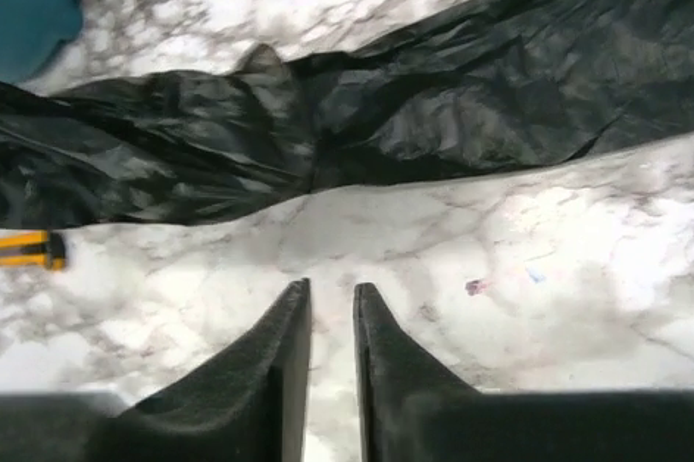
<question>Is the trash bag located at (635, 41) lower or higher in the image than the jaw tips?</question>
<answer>higher</answer>
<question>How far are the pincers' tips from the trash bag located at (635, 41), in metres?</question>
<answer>0.249 m</answer>
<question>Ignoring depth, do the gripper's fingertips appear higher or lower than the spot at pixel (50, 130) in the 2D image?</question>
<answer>lower</answer>
